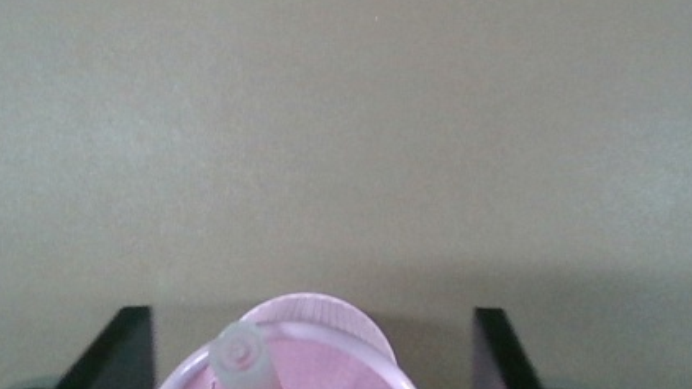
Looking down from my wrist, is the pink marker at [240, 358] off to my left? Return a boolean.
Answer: true
